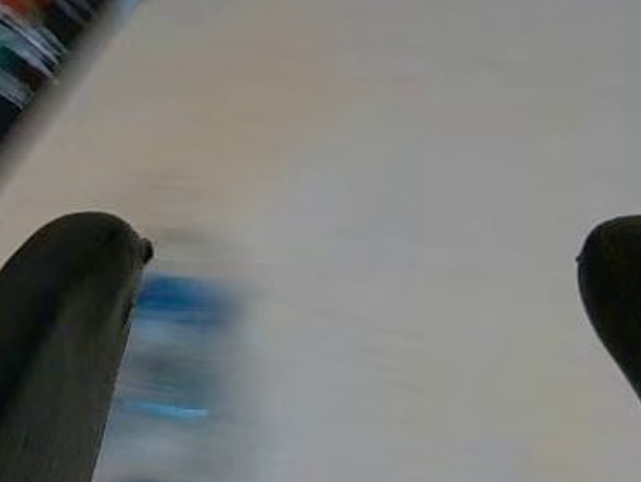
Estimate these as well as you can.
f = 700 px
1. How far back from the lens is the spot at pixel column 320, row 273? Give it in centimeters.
About 39.7cm from the camera.
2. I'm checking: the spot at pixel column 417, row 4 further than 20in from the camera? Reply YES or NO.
YES.
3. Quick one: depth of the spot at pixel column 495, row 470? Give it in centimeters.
The camera is 28.7cm from the spot at pixel column 495, row 470.
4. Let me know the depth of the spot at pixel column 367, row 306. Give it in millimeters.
Close to 371mm.
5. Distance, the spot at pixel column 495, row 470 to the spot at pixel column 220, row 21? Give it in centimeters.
It comes to 67.1cm.
